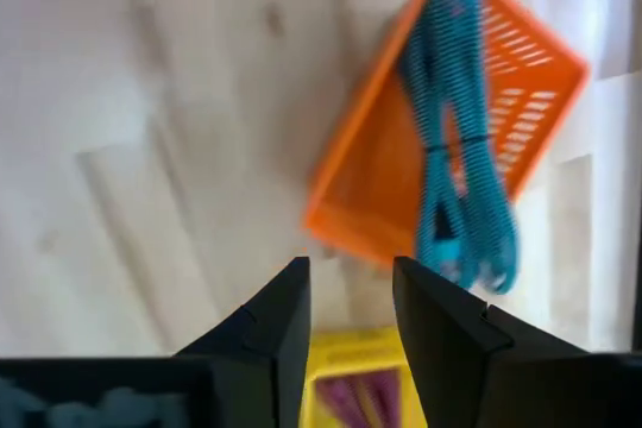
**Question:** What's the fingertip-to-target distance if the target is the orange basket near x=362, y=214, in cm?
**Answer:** The fingertips are 15.9 cm from the orange basket near x=362, y=214.

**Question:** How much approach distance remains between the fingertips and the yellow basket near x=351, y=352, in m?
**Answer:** Something like 0.118 m.

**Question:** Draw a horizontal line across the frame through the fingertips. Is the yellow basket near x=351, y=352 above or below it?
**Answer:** In the frame, the yellow basket near x=351, y=352 is below the fingertips.

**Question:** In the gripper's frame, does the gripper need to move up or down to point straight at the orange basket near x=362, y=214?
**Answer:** In the tool frame, the vertical direction toward the orange basket near x=362, y=214 is down.

